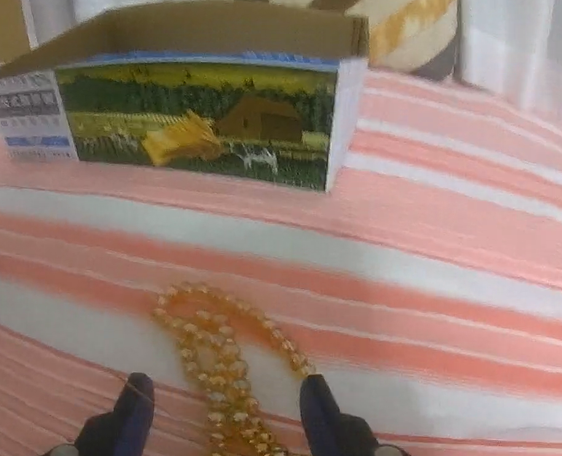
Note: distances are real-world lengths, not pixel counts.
(1) How far do you reckon the point at column 0, row 442 is from the point at column 292, row 216?
Solution: 18.5 centimeters
(2) what's the real distance the point at column 152, row 443 to the point at column 494, row 182
Solution: 30.6 centimeters
(3) Along the optical axis, what's the offset from the point at column 152, row 443 to the point at column 179, row 42?
Solution: 26.1 centimeters
(4) does the point at column 292, row 216 exceed 9 centimeters in distance from the camera
(yes/no)
Solution: yes
(5) Is the point at column 494, row 182 nearer the camera than the point at column 352, row 376 is? (yes/no)
Solution: no
(6) Based on this photo, what's the distance between the point at column 521, row 321 and the point at column 352, row 376?
Solution: 10.6 centimeters
(7) The point at column 521, row 321 is how far from the camera?
Solution: 16.9 centimeters
